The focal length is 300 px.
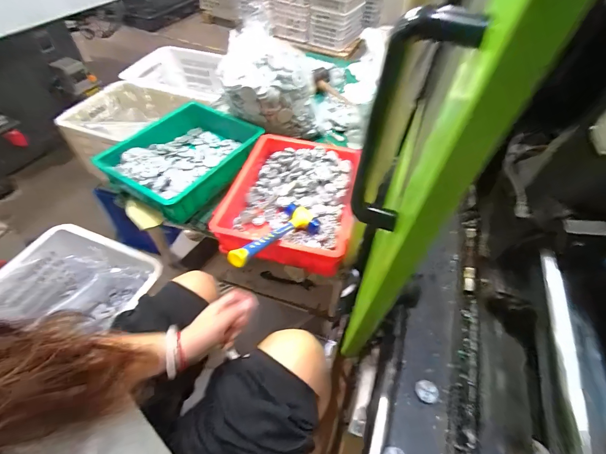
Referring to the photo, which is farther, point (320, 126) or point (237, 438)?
point (320, 126)

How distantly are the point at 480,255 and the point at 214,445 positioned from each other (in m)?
0.566

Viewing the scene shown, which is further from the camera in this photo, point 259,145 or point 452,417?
point 259,145

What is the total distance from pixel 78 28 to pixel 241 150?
2.238 metres

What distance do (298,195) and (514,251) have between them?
0.467 m

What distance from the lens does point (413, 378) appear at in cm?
49.0

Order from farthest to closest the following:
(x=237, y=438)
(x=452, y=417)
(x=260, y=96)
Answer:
(x=260, y=96)
(x=452, y=417)
(x=237, y=438)

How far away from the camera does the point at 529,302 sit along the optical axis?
1.636 feet

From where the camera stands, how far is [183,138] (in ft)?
2.965

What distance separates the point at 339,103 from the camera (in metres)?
1.039

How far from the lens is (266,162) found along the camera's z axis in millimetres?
816

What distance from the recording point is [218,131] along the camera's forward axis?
934 mm

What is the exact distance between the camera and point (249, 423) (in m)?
0.394

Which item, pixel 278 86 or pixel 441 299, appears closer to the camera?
pixel 441 299

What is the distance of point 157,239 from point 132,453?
795 mm

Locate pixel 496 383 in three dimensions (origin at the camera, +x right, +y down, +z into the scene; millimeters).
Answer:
(306, 248, 480)

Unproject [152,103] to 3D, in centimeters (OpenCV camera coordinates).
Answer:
(-64.8, -53.2, 129.4)

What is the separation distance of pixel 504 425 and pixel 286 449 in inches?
12.36

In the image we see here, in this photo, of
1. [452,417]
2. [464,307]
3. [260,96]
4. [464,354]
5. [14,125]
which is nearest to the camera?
[452,417]

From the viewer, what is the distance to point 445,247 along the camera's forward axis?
0.651 m

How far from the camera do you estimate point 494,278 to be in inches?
22.03

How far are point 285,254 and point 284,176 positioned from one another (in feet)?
0.854

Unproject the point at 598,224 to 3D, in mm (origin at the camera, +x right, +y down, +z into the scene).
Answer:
(376, -3, 385)
